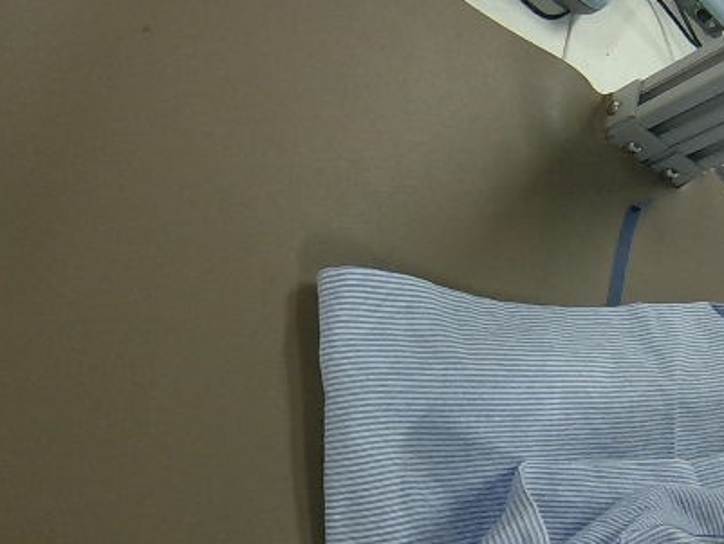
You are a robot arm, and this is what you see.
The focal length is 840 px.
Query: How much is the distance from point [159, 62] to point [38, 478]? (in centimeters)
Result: around 17.5 centimeters
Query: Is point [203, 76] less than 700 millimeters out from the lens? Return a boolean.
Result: true
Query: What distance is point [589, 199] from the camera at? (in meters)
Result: around 0.474 meters
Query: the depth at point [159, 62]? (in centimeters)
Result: around 36.1 centimeters
